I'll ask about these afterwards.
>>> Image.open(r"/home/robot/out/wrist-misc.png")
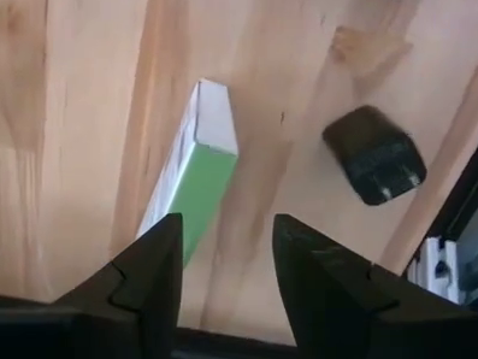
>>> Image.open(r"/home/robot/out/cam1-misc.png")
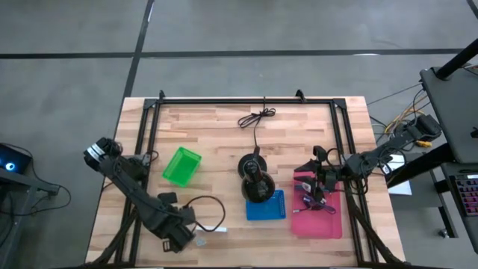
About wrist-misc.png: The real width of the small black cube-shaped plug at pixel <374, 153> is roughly 0.031 metres.
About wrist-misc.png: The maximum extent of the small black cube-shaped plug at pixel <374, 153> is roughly 0.048 metres.
